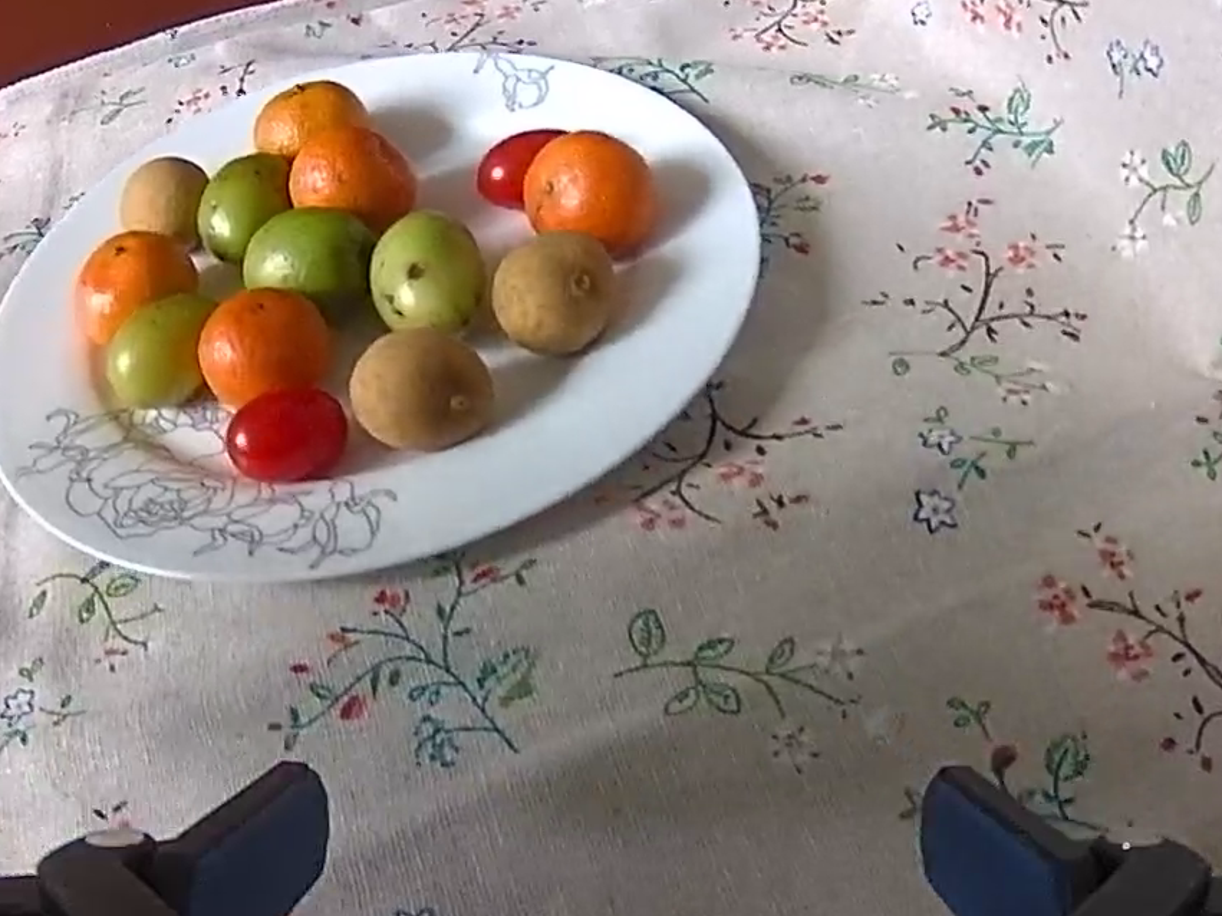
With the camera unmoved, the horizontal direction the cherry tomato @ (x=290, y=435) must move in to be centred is right.
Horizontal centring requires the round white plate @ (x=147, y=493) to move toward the right.
